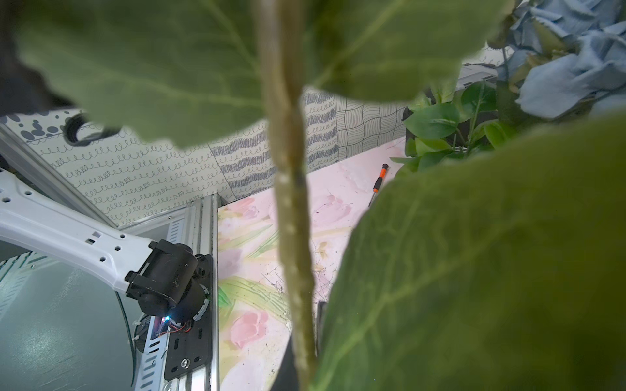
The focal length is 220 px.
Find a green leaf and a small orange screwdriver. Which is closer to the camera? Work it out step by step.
Green leaf: at (433, 123), depth ≈ 25.0 cm
Small orange screwdriver: at (385, 166), depth ≈ 58.2 cm
Depths: 25.0 < 58.2
Answer: green leaf
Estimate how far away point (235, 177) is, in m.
0.641
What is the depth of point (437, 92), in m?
0.261
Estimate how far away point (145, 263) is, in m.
0.315
